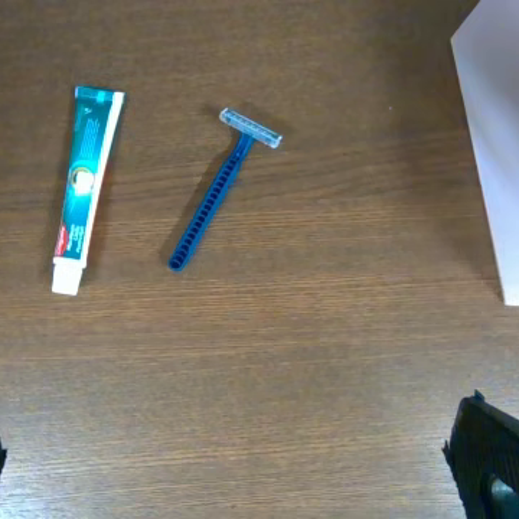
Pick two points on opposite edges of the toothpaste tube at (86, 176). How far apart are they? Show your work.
True size ≈ 14.5 cm
Edges: (69, 294), (100, 89)
Size in the image = √((100 - 69)² + (294 - 89)²) = 207 px
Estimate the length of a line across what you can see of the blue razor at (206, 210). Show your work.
True size ≈ 11.4 cm
Edges: (174, 271), (253, 122)
Size in the image = √((253 - 174)² + (271 - 122)²) = 169 px
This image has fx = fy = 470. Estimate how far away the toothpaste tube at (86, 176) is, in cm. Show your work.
Distance from the camera = focal length · true size / size in the image = 470 · 14.5 / 207 = 32.9 cm
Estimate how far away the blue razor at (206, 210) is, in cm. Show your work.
Distance from the camera = focal length · true size / size in the image = 470 · 11.4 / 169 = 31.7 cm
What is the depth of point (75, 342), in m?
0.32
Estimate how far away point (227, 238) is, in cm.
32.2
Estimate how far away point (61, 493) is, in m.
0.31
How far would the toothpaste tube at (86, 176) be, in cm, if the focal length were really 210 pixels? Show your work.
Distance from the camera = focal length · true size / size in the image = 210 · 14.5 / 207 = 14.7 cm
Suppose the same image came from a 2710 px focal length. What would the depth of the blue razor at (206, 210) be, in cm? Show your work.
Distance from the camera = focal length · true size / size in the image = 2710 · 11.4 / 169 = 182.8 cm
